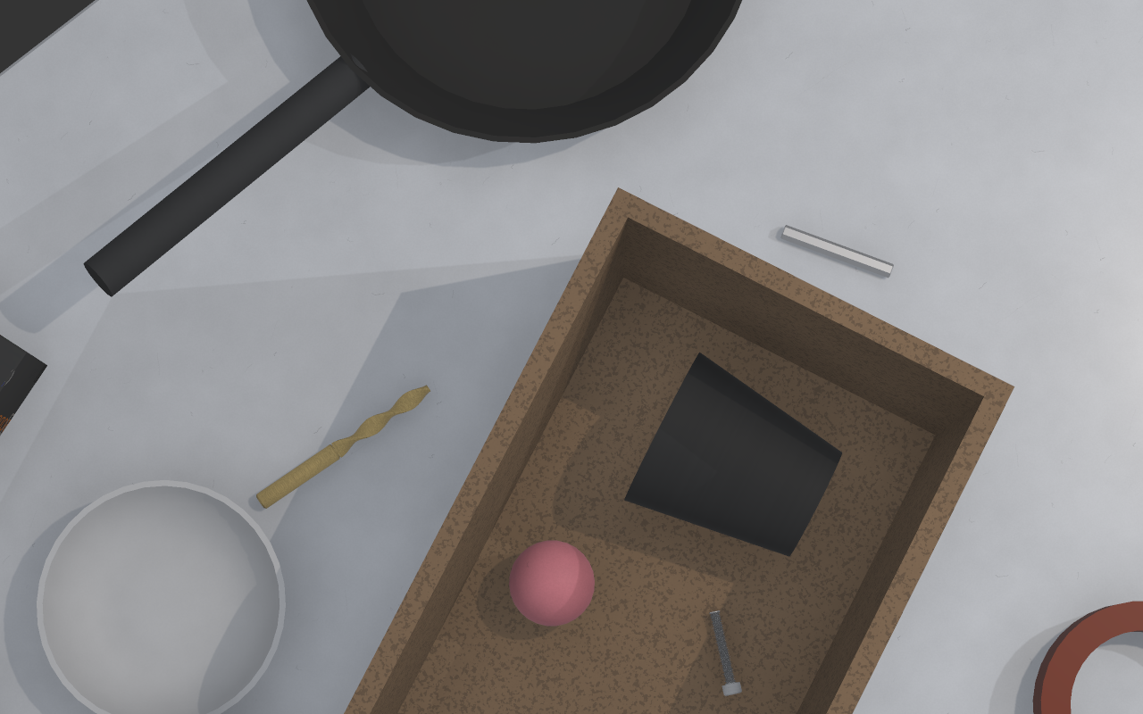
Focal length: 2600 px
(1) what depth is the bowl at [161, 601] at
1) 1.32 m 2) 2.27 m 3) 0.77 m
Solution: 1
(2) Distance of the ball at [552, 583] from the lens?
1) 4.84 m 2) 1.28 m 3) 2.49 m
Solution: 2
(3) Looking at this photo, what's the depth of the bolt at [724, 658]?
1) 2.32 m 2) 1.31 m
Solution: 2
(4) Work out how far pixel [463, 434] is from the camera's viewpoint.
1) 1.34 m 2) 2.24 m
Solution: 1
